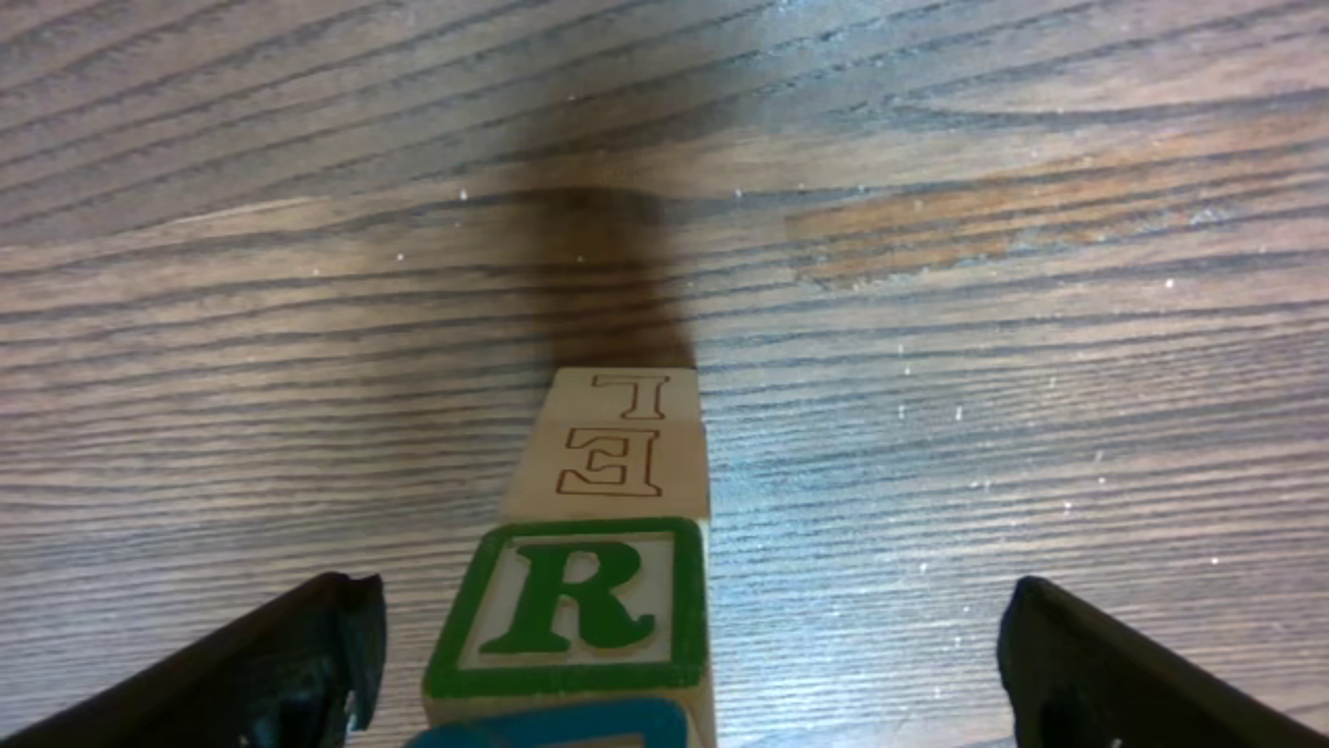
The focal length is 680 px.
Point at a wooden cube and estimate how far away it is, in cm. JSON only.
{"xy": [574, 630], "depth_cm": 7.5}
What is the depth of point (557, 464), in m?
0.105
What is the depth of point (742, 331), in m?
0.145
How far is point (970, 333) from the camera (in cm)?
14.4
